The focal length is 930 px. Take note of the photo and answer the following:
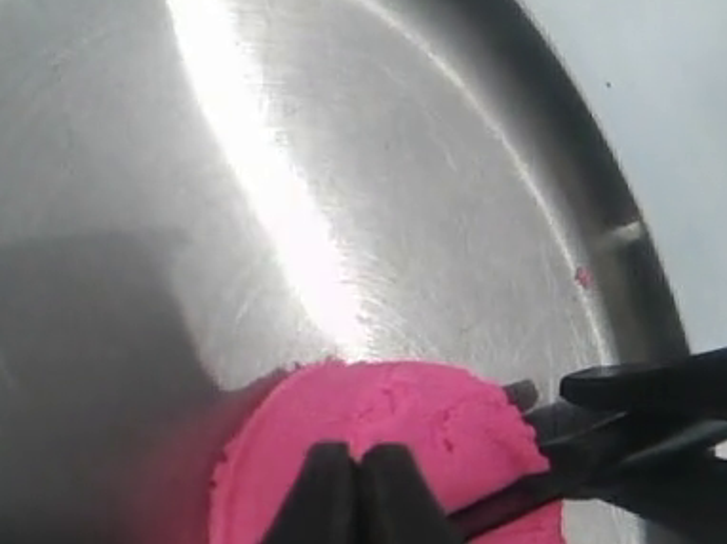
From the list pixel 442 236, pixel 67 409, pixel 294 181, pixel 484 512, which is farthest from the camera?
pixel 442 236

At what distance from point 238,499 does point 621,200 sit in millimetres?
167

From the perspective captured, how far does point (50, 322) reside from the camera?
5.63 inches

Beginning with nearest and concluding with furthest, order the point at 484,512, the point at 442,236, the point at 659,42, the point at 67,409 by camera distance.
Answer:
the point at 67,409 → the point at 484,512 → the point at 442,236 → the point at 659,42

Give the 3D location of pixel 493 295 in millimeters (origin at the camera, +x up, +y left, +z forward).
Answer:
(-6, -33, 234)

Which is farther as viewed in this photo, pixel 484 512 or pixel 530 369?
pixel 530 369

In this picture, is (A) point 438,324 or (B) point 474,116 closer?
(A) point 438,324

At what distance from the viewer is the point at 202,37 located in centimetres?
18.3

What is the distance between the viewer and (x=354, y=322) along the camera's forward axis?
0.19m

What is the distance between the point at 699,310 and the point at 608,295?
73 millimetres

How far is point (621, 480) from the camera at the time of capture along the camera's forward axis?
0.21 meters

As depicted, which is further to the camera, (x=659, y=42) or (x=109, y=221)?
(x=659, y=42)

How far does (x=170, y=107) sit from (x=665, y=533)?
0.18 m

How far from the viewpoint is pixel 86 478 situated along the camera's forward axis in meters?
0.14

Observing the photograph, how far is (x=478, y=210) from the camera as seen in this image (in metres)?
0.24

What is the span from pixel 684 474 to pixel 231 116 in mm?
127

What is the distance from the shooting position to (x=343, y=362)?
0.616 ft

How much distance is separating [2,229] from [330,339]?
0.07 m

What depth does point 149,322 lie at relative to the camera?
157 millimetres

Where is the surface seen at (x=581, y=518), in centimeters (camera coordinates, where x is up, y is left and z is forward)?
(-6.1, -5.4, 23.6)

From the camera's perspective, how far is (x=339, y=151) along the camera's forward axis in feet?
0.67

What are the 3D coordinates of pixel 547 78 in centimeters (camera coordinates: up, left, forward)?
(5.4, -5.2, 26.5)

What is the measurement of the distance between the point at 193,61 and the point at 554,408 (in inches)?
4.91
